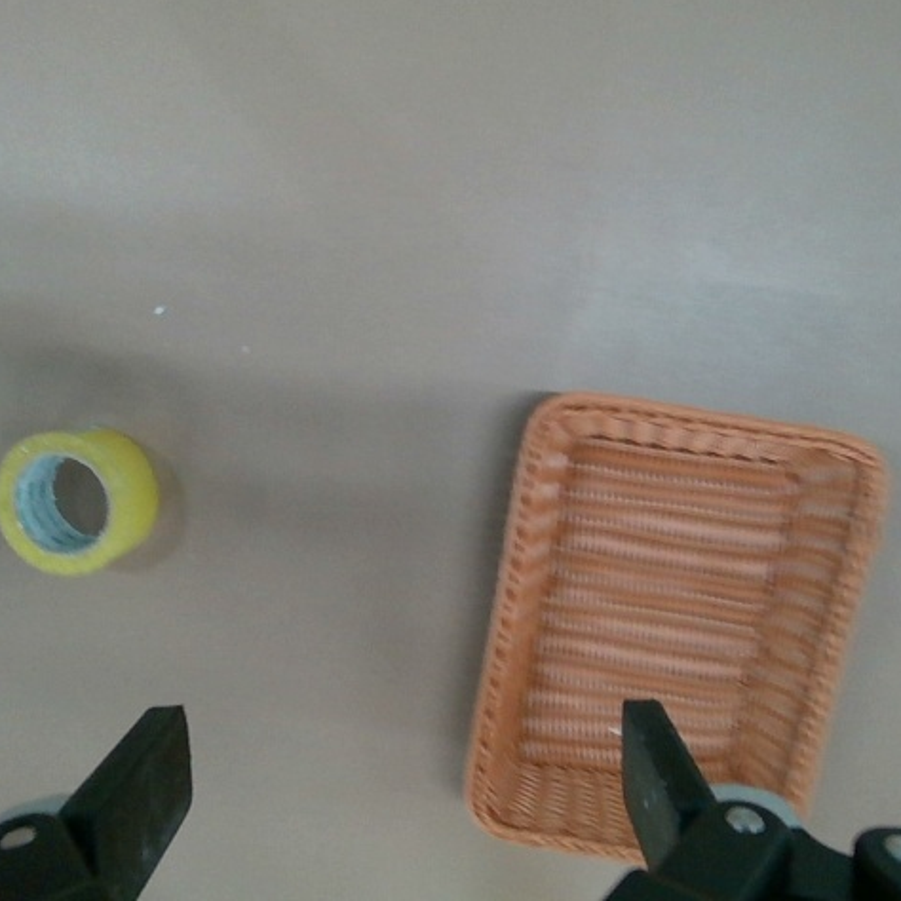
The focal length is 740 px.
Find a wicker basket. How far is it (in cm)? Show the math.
Pixel: (689, 548)
Edges: (495, 607), (840, 664)
Size in the image = √((840 − 495)² + (664 − 607)²) = 350 px
Physical size ≈ 24.1 cm
Distance from the camera = focal length × physical size / size in the image = 740 × 24.1 / 350 = 51.0 cm
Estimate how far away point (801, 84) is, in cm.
50.1
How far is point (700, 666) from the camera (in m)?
0.566
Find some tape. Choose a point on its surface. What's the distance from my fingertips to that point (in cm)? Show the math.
Where the fingertips would meet: pixel (406, 715), depth ≈ 16.4 cm
Tape: pixel (35, 525), depth ≈ 55.8 cm
Forward = object depth − fingertip depth = 55.8 − 16.4 = 39.4 cm
Right of the fingertips ≈ -31.0 cm
Down from the fingertips ≈ 0.0 cm
Straight-line distance = √(forward² + right² + down²) = √(39.4² + (-31.0)² + 0.0²) = 50.1 cm
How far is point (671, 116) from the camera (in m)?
0.509
